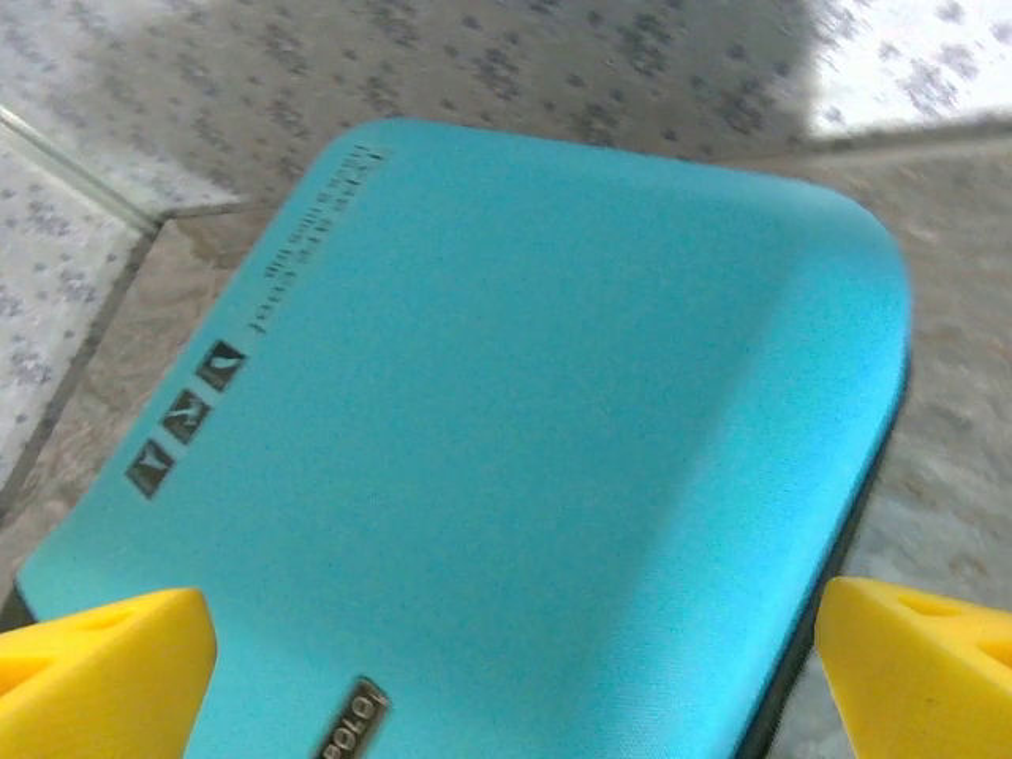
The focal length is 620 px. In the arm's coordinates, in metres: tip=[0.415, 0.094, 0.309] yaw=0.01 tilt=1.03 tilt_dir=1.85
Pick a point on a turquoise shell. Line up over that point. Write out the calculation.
Turquoise shell: at (522, 445)
Where the gripper would land: (652, 666)
Error right in the image ≈ -0.033 m
Error up in the image ≈ 0.069 m
Image right, in the arm's axes = (cos(yaw), sin(yaw)) = (cos(0.01), sin(0.01)) = (1.000, 0.010)
Image up, in the arm's axes = (-sin(yaw), cos(yaw)) = (-0.010, 1.000)
Move = error right * image right + error up * image up = -0.033 * (1.000, 0.010) + 0.069 * (-0.010, 1.000) = (-0.034, 0.069) m
New position = tip + move = (0.415, 0.094) + (-0.034, 0.069) = (0.381, 0.163) m
Length of the move = sqrt((-0.034)^2 + 0.069^2) = 0.077 m
Lined up already (within 0.02 m)? 0.077 >= 0.02, so no
